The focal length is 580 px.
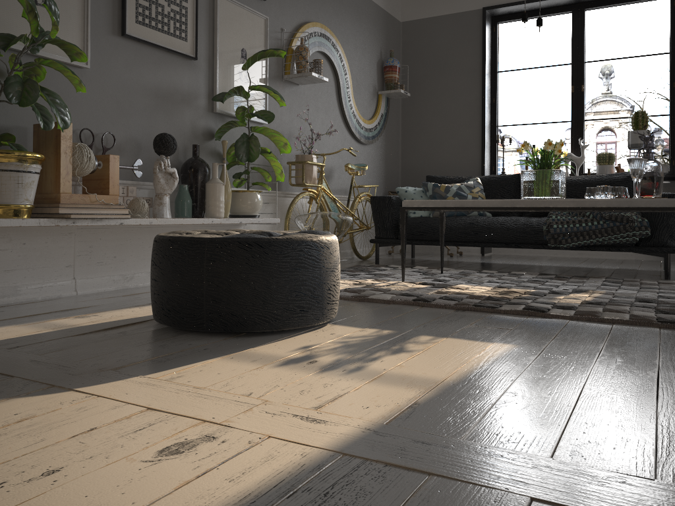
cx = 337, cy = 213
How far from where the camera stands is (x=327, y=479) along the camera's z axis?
0.92 metres

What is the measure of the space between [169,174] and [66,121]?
764 millimetres

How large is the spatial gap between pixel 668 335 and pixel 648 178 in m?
1.48

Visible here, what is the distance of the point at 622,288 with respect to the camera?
3.27 m

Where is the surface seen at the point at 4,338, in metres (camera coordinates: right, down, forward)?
(-1.09, 0.41, 1.91)

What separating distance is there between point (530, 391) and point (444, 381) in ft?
0.68

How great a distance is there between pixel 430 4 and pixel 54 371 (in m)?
5.93

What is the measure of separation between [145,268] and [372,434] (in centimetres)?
257

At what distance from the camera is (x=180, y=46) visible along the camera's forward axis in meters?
3.58

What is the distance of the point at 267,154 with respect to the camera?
12.8 feet

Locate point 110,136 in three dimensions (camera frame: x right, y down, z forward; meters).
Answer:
(-1.23, -0.41, 3.16)

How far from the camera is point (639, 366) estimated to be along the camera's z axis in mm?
1621

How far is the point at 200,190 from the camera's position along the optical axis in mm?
3526

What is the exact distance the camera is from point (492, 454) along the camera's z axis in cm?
101

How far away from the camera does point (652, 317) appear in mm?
2302

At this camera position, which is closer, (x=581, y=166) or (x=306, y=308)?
(x=306, y=308)

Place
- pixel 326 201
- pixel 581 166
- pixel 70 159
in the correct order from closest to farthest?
1. pixel 70 159
2. pixel 326 201
3. pixel 581 166

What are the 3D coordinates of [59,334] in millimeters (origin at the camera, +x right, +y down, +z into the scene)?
(-949, 414, 1991)

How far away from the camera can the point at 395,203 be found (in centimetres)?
492

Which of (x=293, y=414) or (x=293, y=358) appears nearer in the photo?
(x=293, y=414)

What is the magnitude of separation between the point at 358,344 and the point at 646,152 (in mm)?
2346

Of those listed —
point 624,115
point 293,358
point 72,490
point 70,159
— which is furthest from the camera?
point 624,115
